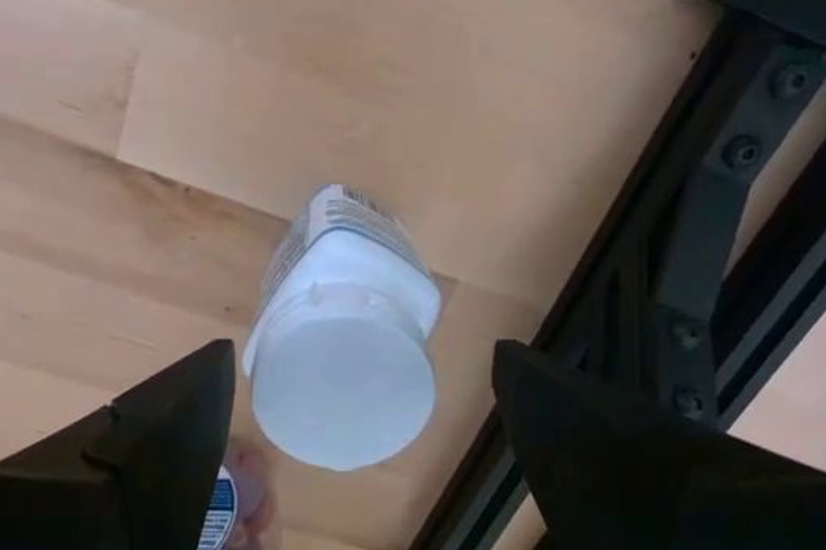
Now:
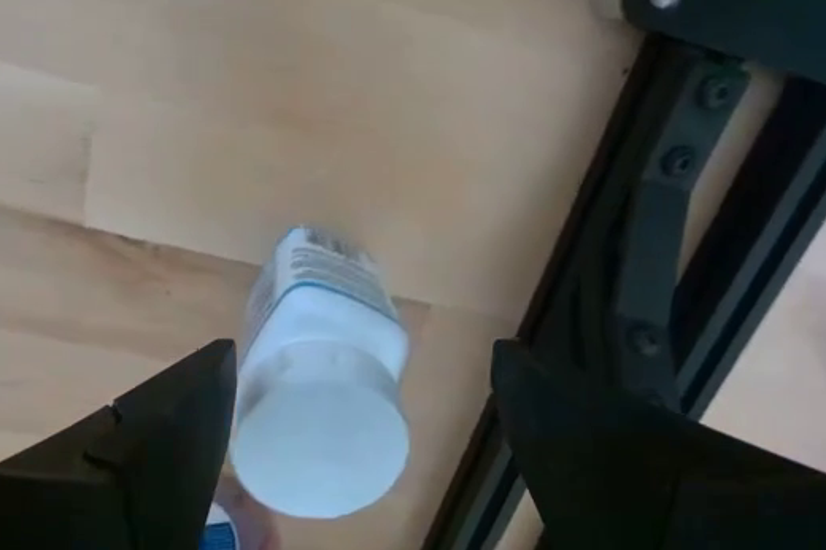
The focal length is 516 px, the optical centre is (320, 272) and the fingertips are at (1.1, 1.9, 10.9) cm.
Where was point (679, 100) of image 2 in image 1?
[750, 86]
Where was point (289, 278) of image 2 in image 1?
[324, 223]
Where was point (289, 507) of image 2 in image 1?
[302, 454]
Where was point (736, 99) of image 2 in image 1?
[813, 89]
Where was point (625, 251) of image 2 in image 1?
[672, 240]
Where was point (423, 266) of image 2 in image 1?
[454, 242]
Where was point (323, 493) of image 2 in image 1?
[341, 443]
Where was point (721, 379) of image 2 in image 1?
[766, 377]
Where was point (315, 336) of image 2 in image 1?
[347, 278]
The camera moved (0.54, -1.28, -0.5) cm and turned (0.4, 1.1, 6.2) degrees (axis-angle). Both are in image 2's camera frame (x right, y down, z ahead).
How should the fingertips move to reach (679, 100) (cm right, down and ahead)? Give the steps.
In image 1: (750, 86)
Lens distortion: small
Without the rotation = (750, 86) rotated by (-0.4, -1.1, -6.2) degrees = (711, 49)
Parallax in y = 49 − 100 = -51 px
Pixels from centre = 49 − 272 = -223 px
Depth = (focal length × move down − pixels from centre × move ahead) / parallax = (516 × (-1.28) − (-223) × (-0.5)) / (-51) = (-660.48 − 111.5) / (-51) = -771.98 / (-51) = 15.1 cm
Right of the camera = (x − centre x) × depth / focal length = (679 − 320) × 15.1 / 516 = 10.5 cm
Down from the camera = (y − centre y) × depth / focal length = (100 − 272) × 15.1 / 516 = -5.0 cm
From the fingertips = (right, down, depth) − fingertips = (10.5, -5.0, 15.1) − (1.1, 1.9, 10.9) = (9.4, -6.9, 4.2) cm
Would the fingertips close on that exact spot? no
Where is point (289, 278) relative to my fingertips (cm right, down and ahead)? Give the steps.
In image 1: (324, 223)
Lens distortion: small
Without the rotation = (324, 223) rotated by (-0.4, -1.1, -6.2) degrees = (309, 227)
Parallax in y = 227 − 278 = -51 px
Pixels from centre = 227 − 272 = -45 px
Depth = (focal length × move down − pixels from centre × move ahead) / parallax = (516 × (-1.28) − (-45) × (-0.5)) / (-51) = (-660.48 − 22.5) / (-51) = -682.98 / (-51) = 13.4 cm
Right of the camera = (x − centre x) × depth / focal length = (289 − 320) × 13.4 / 516 = -0.8 cm
Down from the camera = (y − centre y) × depth / focal length = (278 − 272) × 13.4 / 516 = 0.2 cm
From the fingertips = (right, down, depth) − fingertips = (-0.8, 0.2, 13.4) − (1.1, 1.9, 10.9) = (-1.9, -1.7, 2.5) cm
Would the fingertips close on that exact spot? no
